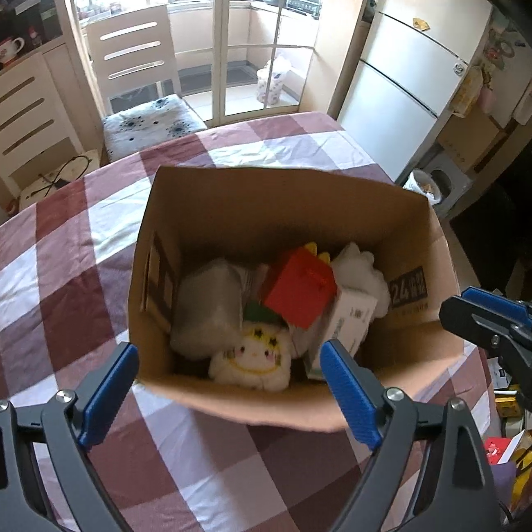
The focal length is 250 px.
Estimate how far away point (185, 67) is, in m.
1.154
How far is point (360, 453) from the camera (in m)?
0.232
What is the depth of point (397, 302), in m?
0.213
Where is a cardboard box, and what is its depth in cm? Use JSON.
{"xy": [278, 213], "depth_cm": 21.0}
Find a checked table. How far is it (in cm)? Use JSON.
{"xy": [44, 295], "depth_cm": 28.8}
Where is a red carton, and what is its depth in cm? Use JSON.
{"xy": [300, 293], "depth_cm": 20.3}
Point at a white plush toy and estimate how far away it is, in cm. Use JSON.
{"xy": [253, 360], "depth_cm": 20.7}
